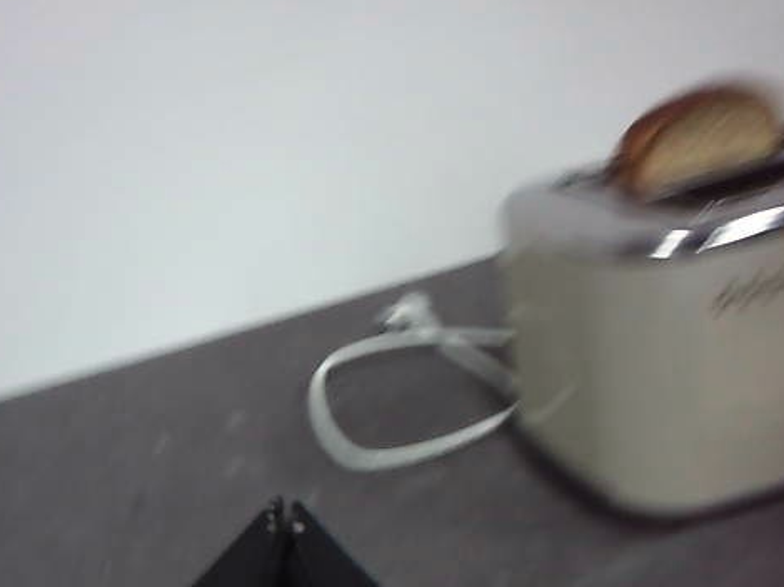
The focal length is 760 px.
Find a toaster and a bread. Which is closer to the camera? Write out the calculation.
Toaster: pixel (656, 307), depth ≈ 36.0 cm
Bread: pixel (718, 127), depth ≈ 41.0 cm
Compare the depths: 36.0 < 41.0
Closer: toaster
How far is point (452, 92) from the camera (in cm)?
78.4
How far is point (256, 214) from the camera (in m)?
0.782
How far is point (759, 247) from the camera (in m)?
0.348
